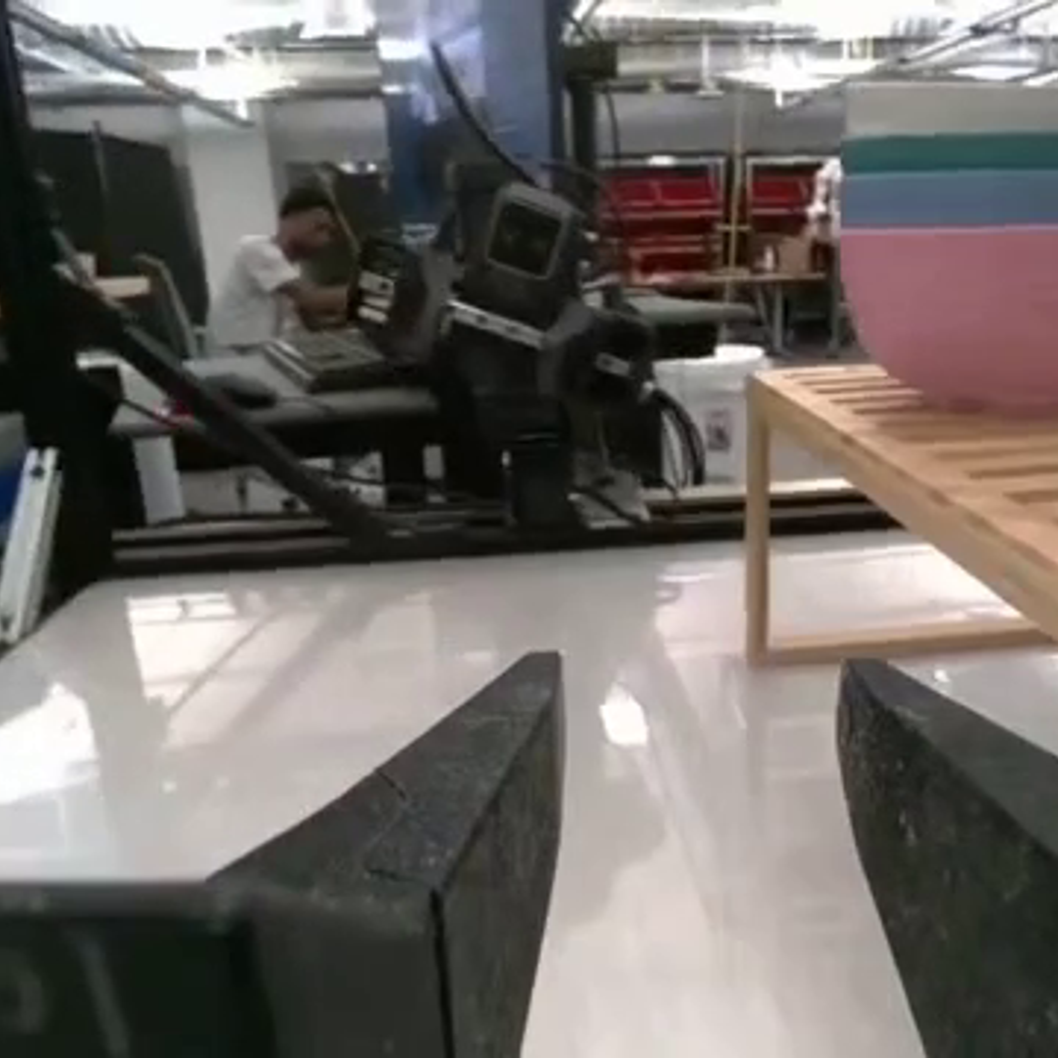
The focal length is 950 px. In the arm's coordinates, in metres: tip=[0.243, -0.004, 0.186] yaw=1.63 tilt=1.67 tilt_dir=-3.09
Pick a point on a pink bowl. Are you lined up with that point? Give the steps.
Pink bowl: at (1018, 307)
Going straight down, the gripper lands: below the image
Gap right in the image: about 0.138 m
Gap up in the image: about 0.254 m
Image right, in the arm's axes = (cos(yaw), sin(yaw)) = (cos(1.63), sin(1.63)) = (-0.059, 0.998)
Image up, in the arm's axes = (-sin(yaw), cos(yaw)) = (-0.998, -0.059)
Move = gap right * image right + gap up * image up = 0.138 * (-0.059, 0.998) + 0.254 * (-0.998, -0.059) = (-0.262, 0.123) m
Target = tip + move = (0.243, -0.004) + (-0.262, 0.123) = (-0.019, 0.119) m
Length of the move = sqrt((-0.262)^2 + 0.123^2) = 0.289 m
Lined up (within 0.02 m)? 0.289 >= 0.02, so no
